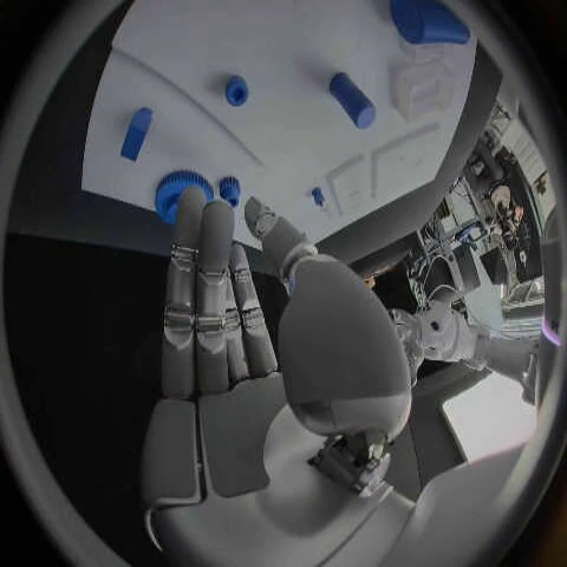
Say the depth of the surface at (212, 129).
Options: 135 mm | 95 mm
95 mm

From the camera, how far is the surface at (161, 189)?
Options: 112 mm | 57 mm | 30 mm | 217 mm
112 mm

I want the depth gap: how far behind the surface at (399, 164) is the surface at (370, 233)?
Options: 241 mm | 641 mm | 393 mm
241 mm

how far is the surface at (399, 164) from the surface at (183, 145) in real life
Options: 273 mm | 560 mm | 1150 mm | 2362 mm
273 mm

